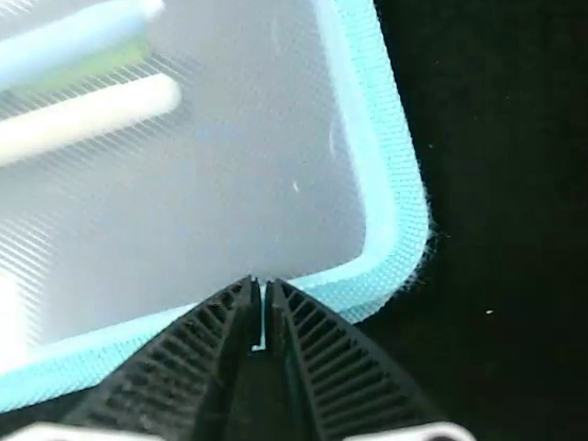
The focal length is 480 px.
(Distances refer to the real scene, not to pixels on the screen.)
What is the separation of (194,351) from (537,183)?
10.4cm

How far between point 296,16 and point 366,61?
2.6cm

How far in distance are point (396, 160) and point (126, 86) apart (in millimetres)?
86

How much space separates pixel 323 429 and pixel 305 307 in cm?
3.8

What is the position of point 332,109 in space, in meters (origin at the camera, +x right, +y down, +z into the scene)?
(0.012, -0.033, 0.144)

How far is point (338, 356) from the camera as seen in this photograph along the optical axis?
102mm

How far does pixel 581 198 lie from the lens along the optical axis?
0.136 m

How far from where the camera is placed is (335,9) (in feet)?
0.476

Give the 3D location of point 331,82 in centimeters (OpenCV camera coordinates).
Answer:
(1.1, -4.1, 14.4)

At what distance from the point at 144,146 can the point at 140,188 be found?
0.013 metres

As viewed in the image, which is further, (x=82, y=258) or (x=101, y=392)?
(x=82, y=258)

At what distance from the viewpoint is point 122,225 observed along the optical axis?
0.488 ft

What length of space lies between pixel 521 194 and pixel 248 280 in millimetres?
81

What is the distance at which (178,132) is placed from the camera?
0.485 ft

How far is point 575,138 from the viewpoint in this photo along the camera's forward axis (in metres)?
0.138

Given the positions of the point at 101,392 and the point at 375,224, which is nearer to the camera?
the point at 101,392

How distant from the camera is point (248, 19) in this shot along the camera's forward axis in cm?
14.8

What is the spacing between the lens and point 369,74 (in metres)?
0.142

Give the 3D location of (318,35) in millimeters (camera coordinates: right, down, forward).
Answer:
(8, -56, 145)

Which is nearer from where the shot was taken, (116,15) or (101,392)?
(101,392)

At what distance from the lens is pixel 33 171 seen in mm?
153
